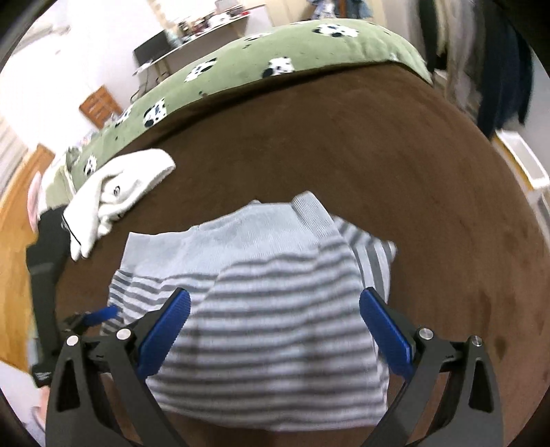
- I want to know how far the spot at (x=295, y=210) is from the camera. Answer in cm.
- about 25.7 cm
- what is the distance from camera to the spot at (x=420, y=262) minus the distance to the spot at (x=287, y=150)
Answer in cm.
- about -16.1 cm
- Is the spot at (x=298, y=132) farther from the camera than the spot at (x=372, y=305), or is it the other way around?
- the spot at (x=298, y=132)
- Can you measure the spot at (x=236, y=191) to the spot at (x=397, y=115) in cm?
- about 34.3 cm
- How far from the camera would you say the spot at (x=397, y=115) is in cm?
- about 31.5 cm
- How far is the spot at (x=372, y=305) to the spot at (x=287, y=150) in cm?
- about 32.2 cm
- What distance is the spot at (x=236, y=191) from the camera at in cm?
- about 35.5 cm
